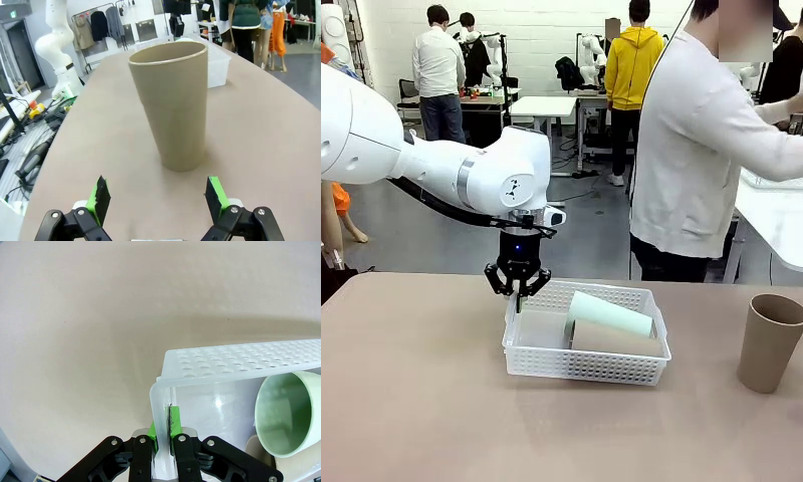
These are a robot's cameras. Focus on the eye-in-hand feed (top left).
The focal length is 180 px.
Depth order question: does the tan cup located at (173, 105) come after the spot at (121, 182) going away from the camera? no
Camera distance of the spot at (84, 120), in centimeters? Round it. 42
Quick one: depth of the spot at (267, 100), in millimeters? 353
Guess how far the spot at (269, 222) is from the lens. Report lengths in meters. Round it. 0.08
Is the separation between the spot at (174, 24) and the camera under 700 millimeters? yes
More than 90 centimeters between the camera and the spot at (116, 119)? no
